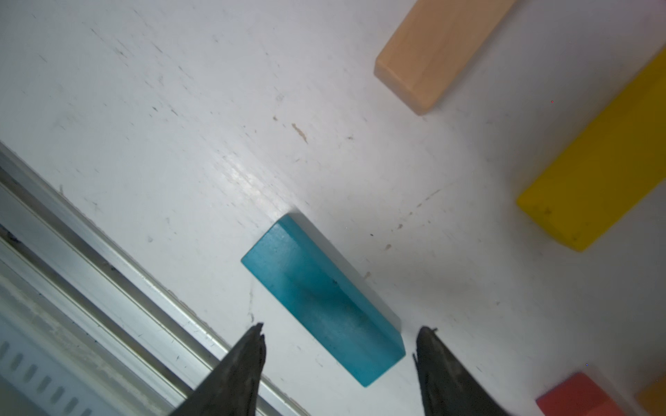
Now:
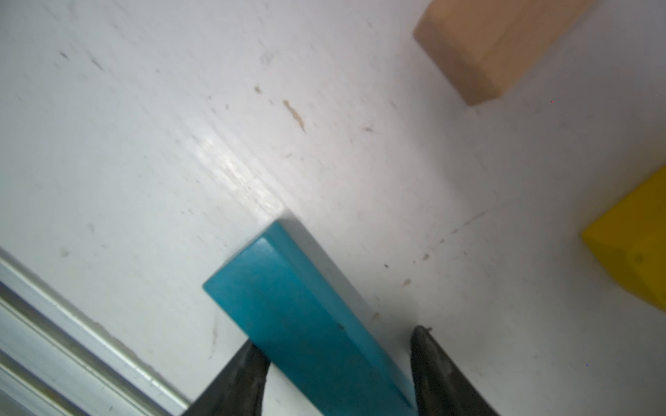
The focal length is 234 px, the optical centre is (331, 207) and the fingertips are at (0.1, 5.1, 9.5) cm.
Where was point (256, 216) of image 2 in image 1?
[277, 204]
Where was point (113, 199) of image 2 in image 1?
[182, 199]
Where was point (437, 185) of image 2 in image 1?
[402, 173]
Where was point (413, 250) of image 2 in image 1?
[390, 221]
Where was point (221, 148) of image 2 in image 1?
[252, 159]
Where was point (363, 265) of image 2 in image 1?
[354, 235]
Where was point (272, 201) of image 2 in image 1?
[287, 193]
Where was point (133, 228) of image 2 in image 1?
[195, 218]
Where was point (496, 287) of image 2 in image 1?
[456, 246]
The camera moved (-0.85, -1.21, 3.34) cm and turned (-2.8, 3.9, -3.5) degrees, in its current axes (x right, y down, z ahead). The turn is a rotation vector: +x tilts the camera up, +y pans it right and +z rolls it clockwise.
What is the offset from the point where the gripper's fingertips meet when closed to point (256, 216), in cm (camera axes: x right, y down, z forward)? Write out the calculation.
Same point in image 1: (277, 204)
Lens distortion: small
With the camera's turn undone = (277, 204) rotated by (2.8, -3.9, 3.5) degrees = (260, 189)
Parallax in y = 189 − 216 = -27 px
Pixels from centre = 189 − 207 = -18 px
Depth = (focal length × move down − pixels from centre × move ahead) ÷ parallax = (234 × (-1.21) − (-18) × 3.34) ÷ (-27) = (-283.14 − (-60.12)) ÷ (-27) = -223.02 ÷ (-27) = 8.3 cm
Right of the camera = (x − centre x) × depth ÷ focal length = (256 − 331) × 8.3 ÷ 234 = -2.7 cm
Down from the camera = (y − centre y) × depth ÷ focal length = (216 − 207) × 8.3 ÷ 234 = 0.3 cm
Offset = (right, down, depth) − fingertips = (-2.7, 0.3, 8.3) − (0.1, 5.1, 9.5) = (-2.8, -4.8, -1.2) cm
Would closing now pinch that exact spot? no
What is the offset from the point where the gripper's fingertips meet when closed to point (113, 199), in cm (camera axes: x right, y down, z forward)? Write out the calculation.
Same point in image 1: (182, 199)
Lens distortion: small
With the camera's turn undone = (182, 199) rotated by (2.8, -3.9, 3.5) degrees = (159, 177)
Parallax in x = 159 − 113 = 46 px
Pixels from centre = 159 − 331 = -172 px
Depth = (focal length × move right − pixels from centre × move ahead) ÷ parallax = (234 × (-0.85) − (-172) × 3.34) ÷ 46 = (-198.9 − (-574.48)) ÷ 46 = 375.58 ÷ 46 = 8.2 cm
Right of the camera = (x − centre x) × depth ÷ focal length = (113 − 331) × 8.2 ÷ 234 = -7.6 cm
Down from the camera = (y − centre y) × depth ÷ focal length = (199 − 207) × 8.2 ÷ 234 = -0.3 cm
Offset = (right, down, depth) − fingertips = (-7.6, -0.3, 8.2) − (0.1, 5.1, 9.5) = (-7.7, -5.4, -1.3) cm
Would closing now pinch that exact spot? no
